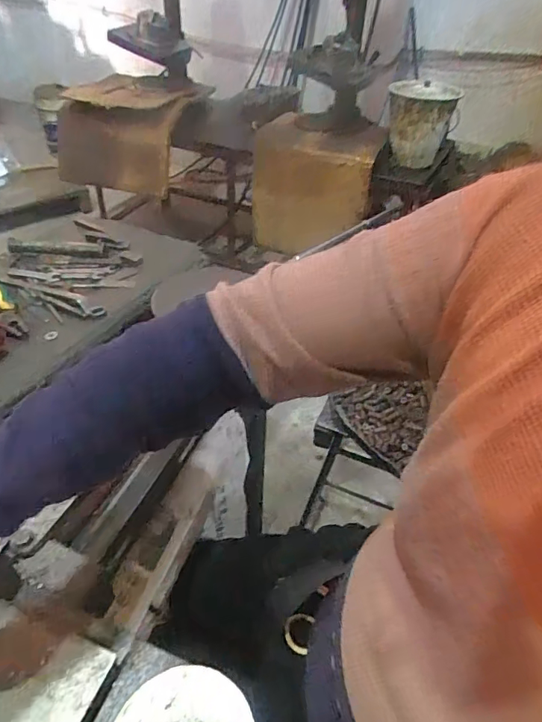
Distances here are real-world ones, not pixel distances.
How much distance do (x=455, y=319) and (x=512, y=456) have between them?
0.085 m

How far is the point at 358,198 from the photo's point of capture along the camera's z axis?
1788 mm

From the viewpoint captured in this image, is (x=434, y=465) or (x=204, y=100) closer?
(x=434, y=465)

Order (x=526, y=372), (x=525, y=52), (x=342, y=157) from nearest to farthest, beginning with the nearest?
(x=526, y=372) < (x=342, y=157) < (x=525, y=52)

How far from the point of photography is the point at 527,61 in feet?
6.386

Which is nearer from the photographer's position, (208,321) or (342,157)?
(208,321)

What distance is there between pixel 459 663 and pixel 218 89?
2.659 meters

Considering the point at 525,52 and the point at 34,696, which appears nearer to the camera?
the point at 34,696

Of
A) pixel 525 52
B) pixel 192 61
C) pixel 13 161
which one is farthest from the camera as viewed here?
pixel 192 61

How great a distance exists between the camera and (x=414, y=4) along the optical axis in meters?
2.118

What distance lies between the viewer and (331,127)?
186.5 centimetres

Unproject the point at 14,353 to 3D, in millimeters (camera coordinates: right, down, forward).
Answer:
(-369, -10, 695)

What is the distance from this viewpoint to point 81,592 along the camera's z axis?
0.416 metres

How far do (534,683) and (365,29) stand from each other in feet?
7.258

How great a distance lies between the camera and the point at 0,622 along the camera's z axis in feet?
1.240

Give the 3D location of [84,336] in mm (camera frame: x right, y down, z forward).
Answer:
(-285, -37, 740)

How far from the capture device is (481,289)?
254 mm

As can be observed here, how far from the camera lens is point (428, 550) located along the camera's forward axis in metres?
0.284

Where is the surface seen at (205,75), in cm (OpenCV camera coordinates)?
(-31.6, -138.2, 233.9)

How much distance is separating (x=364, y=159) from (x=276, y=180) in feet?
1.419

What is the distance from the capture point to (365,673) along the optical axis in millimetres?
325

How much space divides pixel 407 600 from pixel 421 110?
1.623 m

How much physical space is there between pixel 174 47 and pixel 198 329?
224.4cm
